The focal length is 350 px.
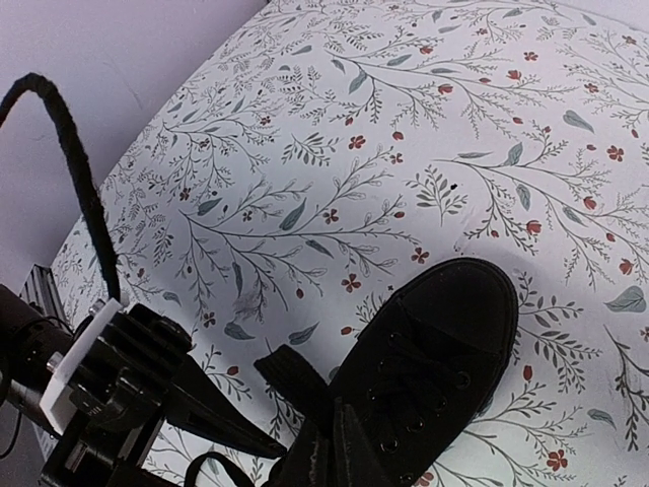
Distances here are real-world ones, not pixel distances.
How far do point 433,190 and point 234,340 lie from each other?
0.202 m

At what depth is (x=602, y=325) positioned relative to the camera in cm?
17.2

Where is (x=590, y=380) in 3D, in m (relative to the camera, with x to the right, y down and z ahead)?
(0.167, 0.088, 0.162)

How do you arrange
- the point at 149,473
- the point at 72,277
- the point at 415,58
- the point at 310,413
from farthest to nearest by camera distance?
the point at 72,277 → the point at 415,58 → the point at 149,473 → the point at 310,413

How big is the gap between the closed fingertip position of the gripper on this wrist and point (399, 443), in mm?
84

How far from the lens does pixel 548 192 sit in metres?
0.224

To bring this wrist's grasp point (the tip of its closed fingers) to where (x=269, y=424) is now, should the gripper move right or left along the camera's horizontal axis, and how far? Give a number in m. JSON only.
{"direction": "left", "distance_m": 0.043}

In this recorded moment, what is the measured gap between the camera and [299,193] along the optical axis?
31.2 cm

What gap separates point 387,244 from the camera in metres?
0.258

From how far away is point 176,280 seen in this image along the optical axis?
326 millimetres

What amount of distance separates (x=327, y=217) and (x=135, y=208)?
286 mm

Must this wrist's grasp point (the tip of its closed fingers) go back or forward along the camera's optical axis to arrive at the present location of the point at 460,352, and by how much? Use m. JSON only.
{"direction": "forward", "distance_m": 0.073}

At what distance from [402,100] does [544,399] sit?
0.284 metres

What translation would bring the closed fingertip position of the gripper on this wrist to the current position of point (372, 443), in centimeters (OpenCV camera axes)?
(2.2, 4.9, 6.0)

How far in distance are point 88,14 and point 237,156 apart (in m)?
0.407

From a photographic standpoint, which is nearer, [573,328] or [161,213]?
[573,328]

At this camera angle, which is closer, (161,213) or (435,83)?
(435,83)

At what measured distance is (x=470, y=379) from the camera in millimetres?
160

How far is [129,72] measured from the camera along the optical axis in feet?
1.647

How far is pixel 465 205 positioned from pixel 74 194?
2.106ft

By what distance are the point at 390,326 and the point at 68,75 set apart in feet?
2.017

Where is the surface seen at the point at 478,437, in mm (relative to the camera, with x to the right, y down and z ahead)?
(95, 122, 177)

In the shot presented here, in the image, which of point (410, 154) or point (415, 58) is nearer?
point (410, 154)

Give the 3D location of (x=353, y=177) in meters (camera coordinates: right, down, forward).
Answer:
(0.024, -0.056, 0.298)

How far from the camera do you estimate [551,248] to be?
20.8 centimetres

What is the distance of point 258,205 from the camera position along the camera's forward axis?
12.80 inches

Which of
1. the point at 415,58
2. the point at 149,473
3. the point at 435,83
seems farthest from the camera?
the point at 415,58
